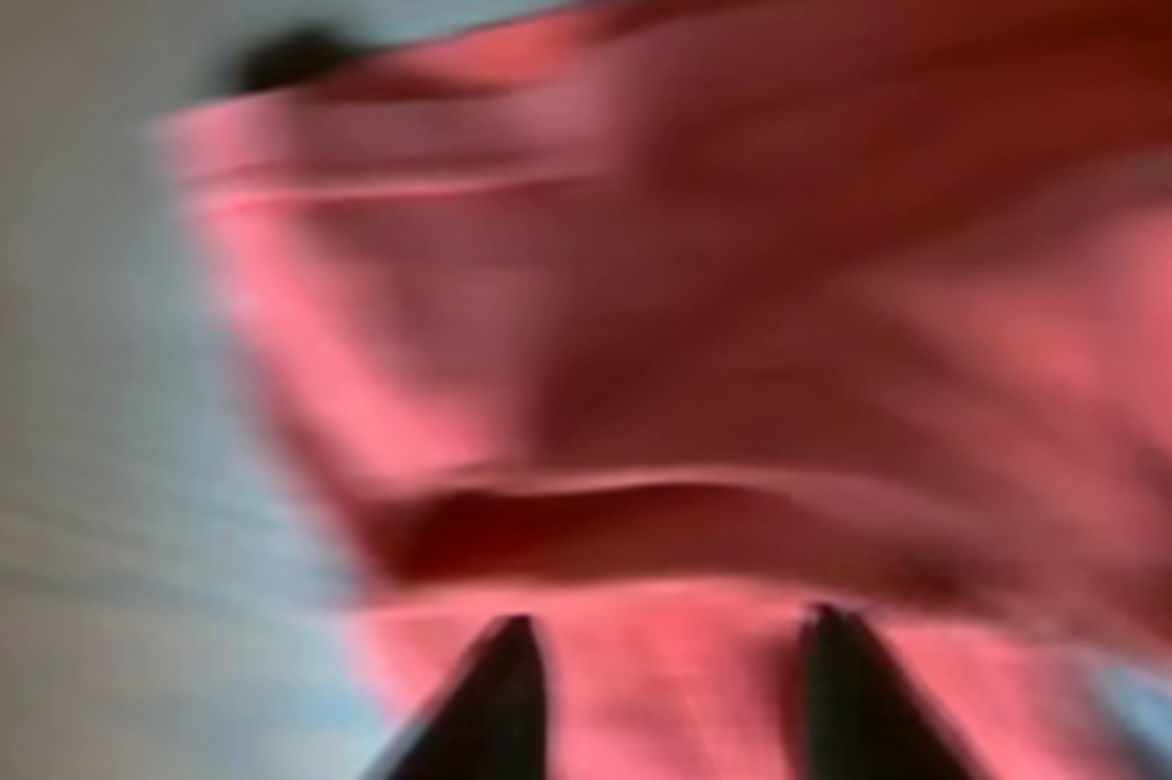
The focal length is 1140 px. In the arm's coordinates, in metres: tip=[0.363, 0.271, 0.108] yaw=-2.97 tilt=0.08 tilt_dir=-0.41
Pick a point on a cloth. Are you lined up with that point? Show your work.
Cloth: pixel (869, 271)
Where the gripper would land: (716, 252)
Offset right in the image ≈ 0.026 m
Offset up in the image ≈ -0.001 m
Image right, in the arm's axes = (cos(yaw), sin(yaw)) = (cos(-2.97), sin(-2.97)) = (-0.985, -0.171)
Image up, in the arm's axes = (-sin(yaw), cos(yaw)) = (0.171, -0.985)
Move = offset right * image right + offset up * image up = 0.026 * (-0.985, -0.171) + (-0.001) * (0.171, -0.985) = (-0.026, -0.003) m
New position = tip + move = (0.363, 0.271) + (-0.026, -0.003) = (0.337, 0.268) m
Length of the move = sqrt((-0.026)^2 + (-0.003)^2) = 0.026 m
Lined up (within 0.02 m)? 0.026 >= 0.02, so no
